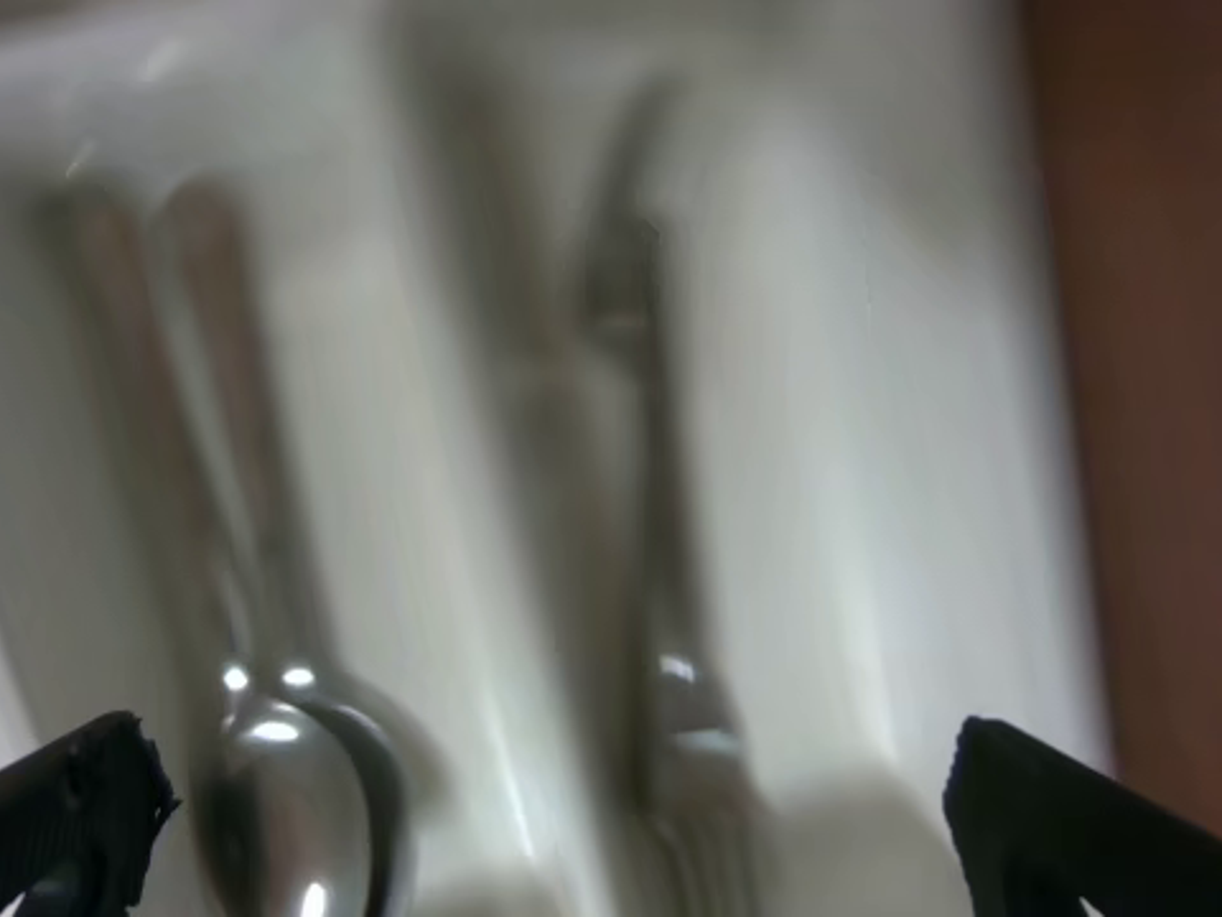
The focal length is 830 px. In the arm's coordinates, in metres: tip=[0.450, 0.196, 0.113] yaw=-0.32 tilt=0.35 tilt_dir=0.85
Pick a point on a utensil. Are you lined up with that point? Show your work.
Utensil: pixel (281, 806)
Where the gripper would land: (484, 539)
Error right in the image ≈ -0.055 m
Error up in the image ≈ -0.071 m
Image right, in the arm's axes = (cos(yaw), sin(yaw)) = (cos(-0.32), sin(-0.32)) = (0.949, -0.315)
Image up, in the arm's axes = (-sin(yaw), cos(yaw)) = (0.315, 0.949)
Move = error right * image right + error up * image up = -0.055 * (0.949, -0.315) + (-0.071) * (0.315, 0.949) = (-0.075, -0.050) m
New position = tip + move = (0.450, 0.196) + (-0.075, -0.050) = (0.375, 0.146) m
Length of the move = sqrt((-0.075)^2 + (-0.050)^2) = 0.090 m
Lined up (within 0.02 m)? 0.090 >= 0.02, so no
